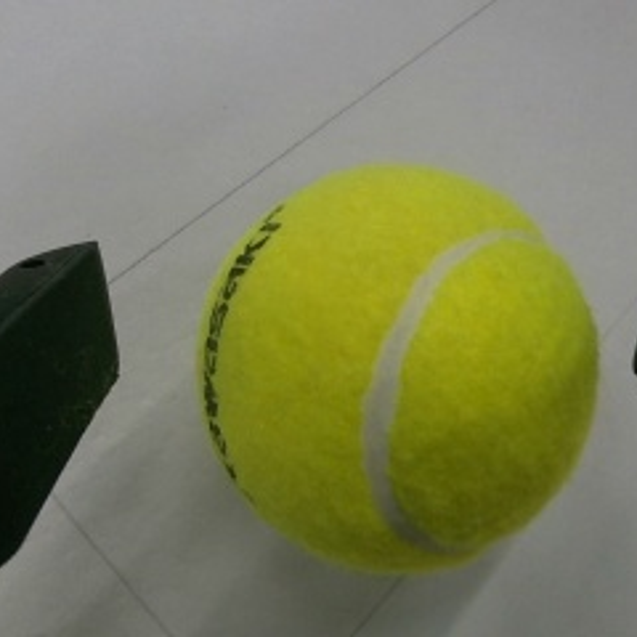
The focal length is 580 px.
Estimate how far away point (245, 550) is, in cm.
11.6
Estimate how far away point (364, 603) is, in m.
0.116
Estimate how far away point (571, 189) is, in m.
0.161
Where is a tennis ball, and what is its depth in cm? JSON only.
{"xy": [399, 335], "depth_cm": 7.0}
